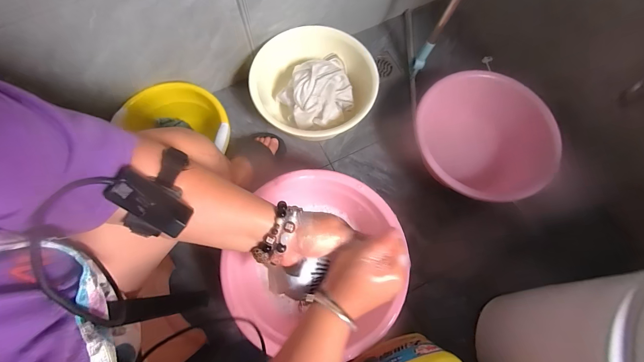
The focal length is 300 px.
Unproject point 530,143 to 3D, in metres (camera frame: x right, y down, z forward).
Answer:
(0.541, -0.099, 0.771)

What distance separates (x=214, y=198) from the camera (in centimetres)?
31.9

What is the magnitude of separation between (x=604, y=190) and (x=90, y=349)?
3.287ft

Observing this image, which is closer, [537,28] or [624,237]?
[624,237]

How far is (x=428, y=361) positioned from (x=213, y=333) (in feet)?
1.216

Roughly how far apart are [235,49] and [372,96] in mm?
383

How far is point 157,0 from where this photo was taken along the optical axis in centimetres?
58.8

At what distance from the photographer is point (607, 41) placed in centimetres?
69.5

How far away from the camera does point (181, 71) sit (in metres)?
0.762

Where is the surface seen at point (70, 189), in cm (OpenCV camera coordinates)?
(-19.8, 0.7, 23.4)

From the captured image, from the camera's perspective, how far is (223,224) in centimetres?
32.6

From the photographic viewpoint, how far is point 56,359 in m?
0.187

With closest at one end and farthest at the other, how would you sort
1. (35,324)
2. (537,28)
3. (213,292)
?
1. (35,324)
2. (213,292)
3. (537,28)

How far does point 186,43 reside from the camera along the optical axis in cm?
70.0

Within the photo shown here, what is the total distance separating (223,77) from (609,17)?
37.27 inches

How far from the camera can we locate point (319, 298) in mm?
336

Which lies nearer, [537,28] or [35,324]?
[35,324]

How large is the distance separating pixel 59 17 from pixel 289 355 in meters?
0.678

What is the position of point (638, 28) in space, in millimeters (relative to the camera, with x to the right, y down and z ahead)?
(689, -333, 646)

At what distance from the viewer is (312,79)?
0.785 m

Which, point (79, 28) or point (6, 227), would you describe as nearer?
point (6, 227)

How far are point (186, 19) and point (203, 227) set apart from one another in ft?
1.792

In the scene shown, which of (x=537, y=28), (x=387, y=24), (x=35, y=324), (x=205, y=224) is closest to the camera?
(x=35, y=324)
